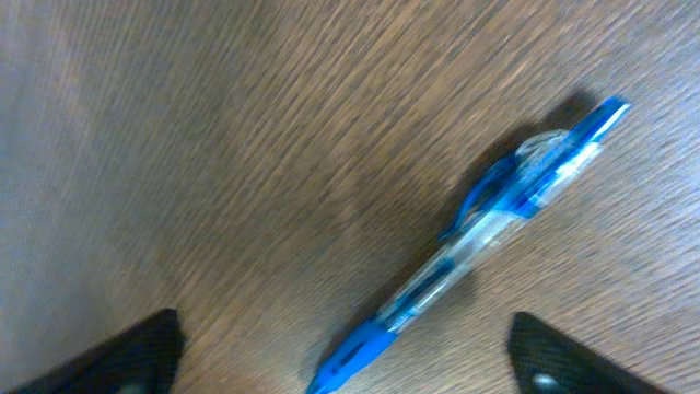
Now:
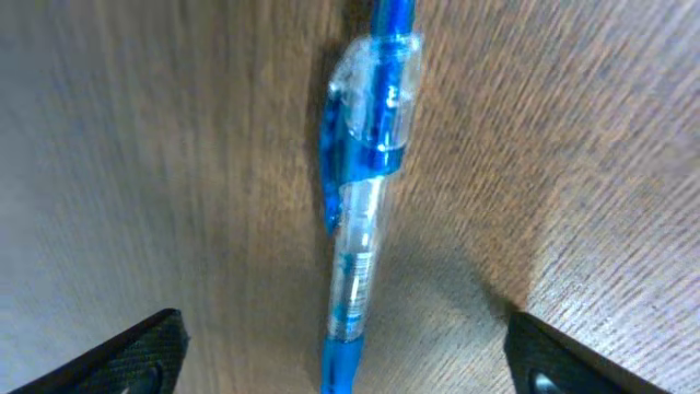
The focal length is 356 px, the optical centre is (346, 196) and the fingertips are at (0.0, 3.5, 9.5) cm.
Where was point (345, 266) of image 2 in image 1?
[440, 267]
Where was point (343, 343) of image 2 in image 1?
[386, 331]
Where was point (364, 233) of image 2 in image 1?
[473, 250]
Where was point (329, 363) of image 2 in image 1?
[356, 345]
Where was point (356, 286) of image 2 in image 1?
[436, 287]
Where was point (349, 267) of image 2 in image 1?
[444, 270]
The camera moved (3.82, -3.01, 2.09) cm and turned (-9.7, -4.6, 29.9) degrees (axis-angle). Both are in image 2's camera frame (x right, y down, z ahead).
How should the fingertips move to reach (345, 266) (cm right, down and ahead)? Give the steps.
In image 1: (440, 267)
Lens distortion: small
With the camera's turn undone = (440, 267) rotated by (9.7, 4.6, -29.9) degrees = (477, 145)
Shift in x = 477 - 345 = 132 px
Pixels from centre = 477 - 346 = 131 px
Depth = (focal length × move right - pixels from centre × move ahead) / shift = (356 × 3.82 - 131 × 2.09) / 132 = (1359.92 - 273.79) / 132 = 1086.13 / 132 = 8.2 cm
Right of the camera = (x - centre x) × depth / focal length = (345 - 346) × 8.2 / 356 = 0.0 cm
Down from the camera = (y - centre y) × depth / focal length = (266 - 196) × 8.2 / 356 = 1.6 cm
From the fingertips = (right, down, depth) - fingertips = (0.0, 1.6, 8.2) - (0.0, 3.5, 9.5) = (0.0, -1.9, -1.3) cm
If I closed now, would that point be between the fingertips? no
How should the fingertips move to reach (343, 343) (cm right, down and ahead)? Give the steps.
In image 1: (386, 331)
Lens distortion: small
With the camera's turn undone = (386, 331) rotated by (9.7, 4.6, -29.9) degrees = (458, 226)
Shift in y = 226 - 343 = -117 px
Pixels from centre = 226 - 196 = 30 px
Depth = (focal length × move down - pixels from centre × move ahead) / shift = (356 × (-3.01) - 30 × 2.09) / (-117) = (-1071.56 - 62.7) / (-117) = -1134.26 / (-117) = 9.7 cm
Right of the camera = (x - centre x) × depth / focal length = (343 - 346) × 9.7 / 356 = -0.1 cm
Down from the camera = (y - centre y) × depth / focal length = (343 - 196) × 9.7 / 356 = 4.0 cm
From the fingertips = (right, down, depth) - fingertips = (-0.1, 4.0, 9.7) - (0.0, 3.5, 9.5) = (-0.1, 0.5, 0.2) cm
If I closed now, would that point be between the fingertips? yes
